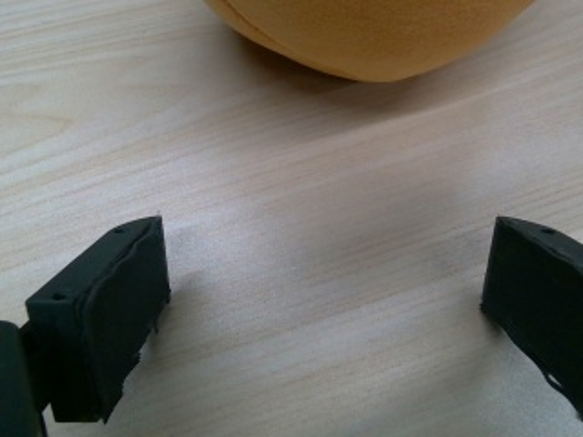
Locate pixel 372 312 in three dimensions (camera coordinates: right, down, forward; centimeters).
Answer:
(2.1, 2.4, 10.2)

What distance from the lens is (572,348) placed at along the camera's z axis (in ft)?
0.21

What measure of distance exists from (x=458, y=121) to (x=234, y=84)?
7.8cm

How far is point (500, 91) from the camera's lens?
0.14 meters

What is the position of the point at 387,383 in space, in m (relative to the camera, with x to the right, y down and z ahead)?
(0.023, 0.040, 0.095)

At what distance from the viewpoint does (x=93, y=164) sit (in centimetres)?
12.5

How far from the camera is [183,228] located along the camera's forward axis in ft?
0.37

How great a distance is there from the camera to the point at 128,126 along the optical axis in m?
0.13

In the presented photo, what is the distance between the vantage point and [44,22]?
0.516ft

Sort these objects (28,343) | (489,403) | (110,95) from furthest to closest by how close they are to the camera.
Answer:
(110,95) > (489,403) > (28,343)

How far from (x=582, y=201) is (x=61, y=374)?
138 millimetres

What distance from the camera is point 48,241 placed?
0.11 metres

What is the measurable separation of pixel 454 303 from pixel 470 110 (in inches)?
2.67

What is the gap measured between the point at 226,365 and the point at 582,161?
0.12 m

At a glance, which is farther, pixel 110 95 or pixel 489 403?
pixel 110 95

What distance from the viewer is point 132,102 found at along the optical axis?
136 mm
